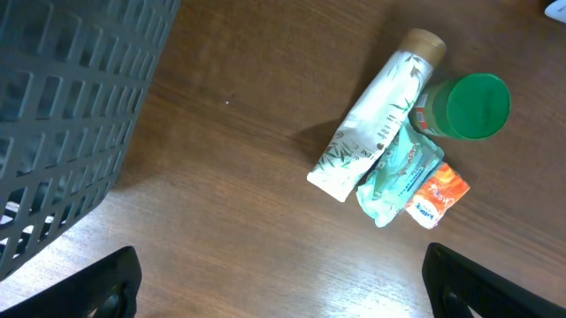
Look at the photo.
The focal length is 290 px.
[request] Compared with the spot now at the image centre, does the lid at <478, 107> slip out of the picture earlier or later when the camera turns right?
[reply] Later
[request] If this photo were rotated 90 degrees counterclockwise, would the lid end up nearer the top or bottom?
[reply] Top
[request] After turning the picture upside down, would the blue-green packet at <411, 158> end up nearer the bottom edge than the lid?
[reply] No
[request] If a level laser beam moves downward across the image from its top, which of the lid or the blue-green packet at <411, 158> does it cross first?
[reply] The lid
